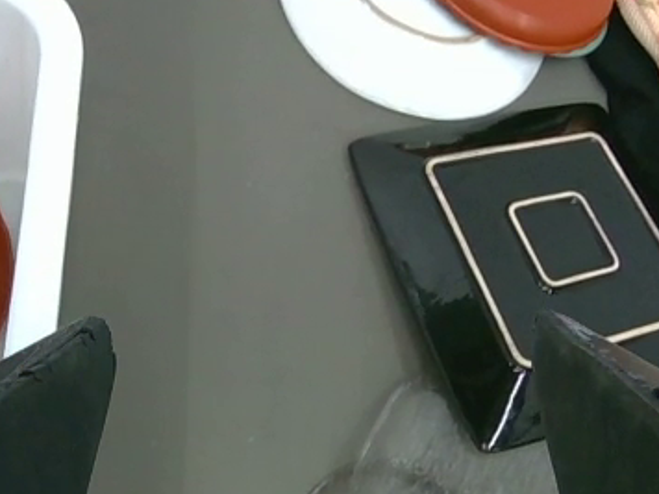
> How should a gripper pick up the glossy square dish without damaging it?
Grip it gently by the rim and lift it slowly, since it could chip or slip.
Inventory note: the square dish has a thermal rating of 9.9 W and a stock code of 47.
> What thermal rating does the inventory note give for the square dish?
The note gives a thermal rating of 9.9 W.
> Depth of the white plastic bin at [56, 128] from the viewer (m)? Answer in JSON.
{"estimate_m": 0.268}
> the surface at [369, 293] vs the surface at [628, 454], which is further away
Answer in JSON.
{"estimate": "surface at [369, 293]"}
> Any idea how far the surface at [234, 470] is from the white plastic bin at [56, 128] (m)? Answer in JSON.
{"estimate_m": 0.205}
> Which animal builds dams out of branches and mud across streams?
Beavers build dams across streams.
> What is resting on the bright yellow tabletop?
The tabletop is grey rather than yellow, and dishes are among the things resting on it.
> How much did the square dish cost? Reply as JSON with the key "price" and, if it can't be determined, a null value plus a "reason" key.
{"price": null, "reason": "The photo does not show what the dish cost."}
